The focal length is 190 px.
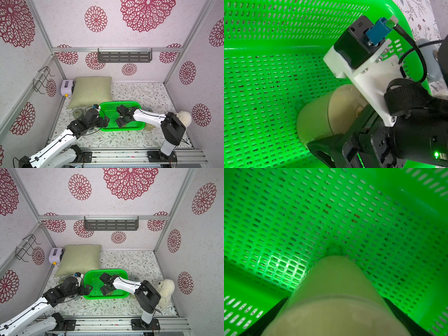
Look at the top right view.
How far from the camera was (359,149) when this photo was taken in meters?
0.186

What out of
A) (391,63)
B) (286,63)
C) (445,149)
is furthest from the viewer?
(286,63)

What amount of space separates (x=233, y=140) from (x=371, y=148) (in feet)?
0.549

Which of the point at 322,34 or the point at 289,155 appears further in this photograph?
the point at 322,34

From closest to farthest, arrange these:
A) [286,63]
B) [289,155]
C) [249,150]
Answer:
[249,150]
[289,155]
[286,63]

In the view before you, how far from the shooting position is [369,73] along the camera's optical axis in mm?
182

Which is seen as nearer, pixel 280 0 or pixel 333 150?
pixel 333 150

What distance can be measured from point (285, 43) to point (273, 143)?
0.481ft

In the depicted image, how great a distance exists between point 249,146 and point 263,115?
0.044 metres

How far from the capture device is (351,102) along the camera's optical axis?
0.755 ft

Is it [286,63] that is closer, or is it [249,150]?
[249,150]

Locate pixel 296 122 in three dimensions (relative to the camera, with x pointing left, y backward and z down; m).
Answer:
(0.061, -0.283, 0.055)

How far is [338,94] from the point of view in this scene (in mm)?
234

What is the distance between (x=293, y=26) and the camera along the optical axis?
279 mm

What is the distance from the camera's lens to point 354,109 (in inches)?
8.97

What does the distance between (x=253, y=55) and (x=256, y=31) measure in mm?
36

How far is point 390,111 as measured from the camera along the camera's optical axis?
0.581ft

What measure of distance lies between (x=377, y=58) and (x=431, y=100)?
0.182ft

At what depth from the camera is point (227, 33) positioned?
23.0 centimetres

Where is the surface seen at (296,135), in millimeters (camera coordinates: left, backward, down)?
(60, -277, 72)

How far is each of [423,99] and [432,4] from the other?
0.592 meters

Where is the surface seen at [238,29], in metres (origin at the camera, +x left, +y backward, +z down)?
(0.125, -0.236, -0.066)

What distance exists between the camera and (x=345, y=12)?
310 mm
